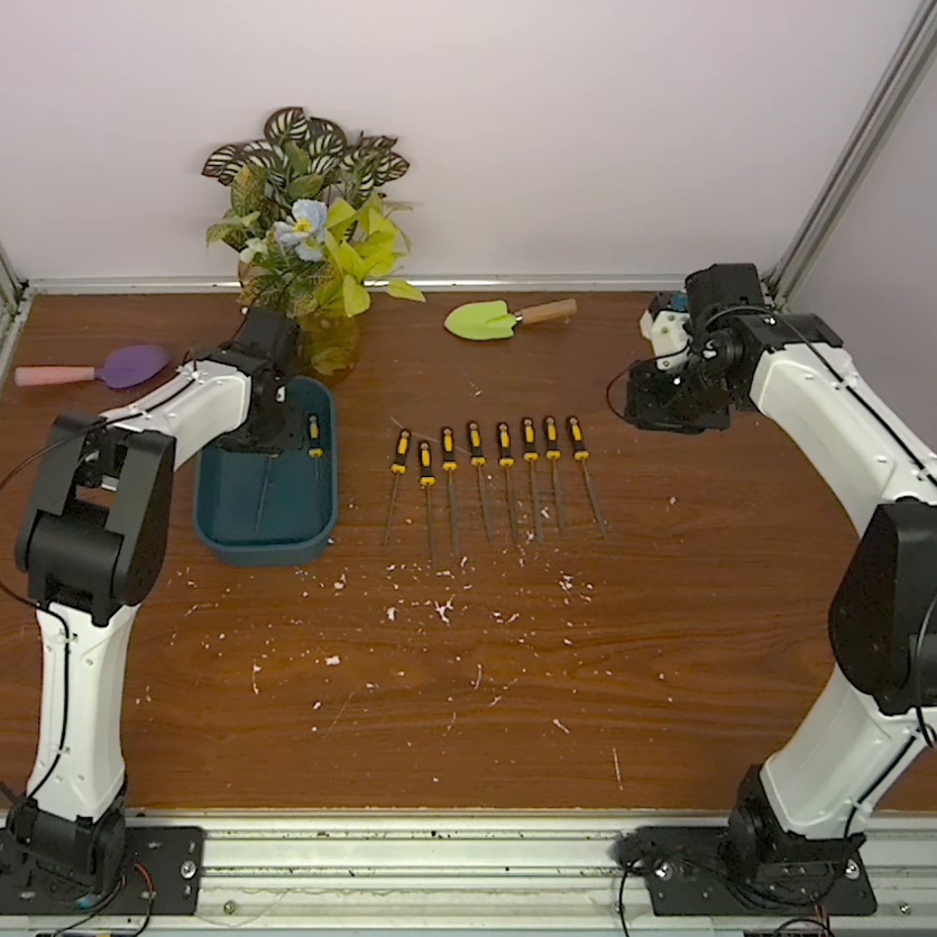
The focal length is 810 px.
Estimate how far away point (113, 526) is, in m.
0.573
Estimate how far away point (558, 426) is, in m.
1.067
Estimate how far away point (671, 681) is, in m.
0.862
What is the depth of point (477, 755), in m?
0.820
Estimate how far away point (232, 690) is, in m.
0.862
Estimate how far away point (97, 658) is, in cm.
59.9
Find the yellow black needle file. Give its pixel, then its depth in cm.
(405, 437), 105.1 cm
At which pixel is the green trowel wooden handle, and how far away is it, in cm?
(490, 319), 119.0 cm
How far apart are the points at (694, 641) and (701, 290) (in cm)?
40.2
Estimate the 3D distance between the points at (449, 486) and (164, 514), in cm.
49.2
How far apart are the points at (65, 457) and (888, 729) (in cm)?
58.7
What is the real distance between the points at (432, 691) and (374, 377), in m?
0.431
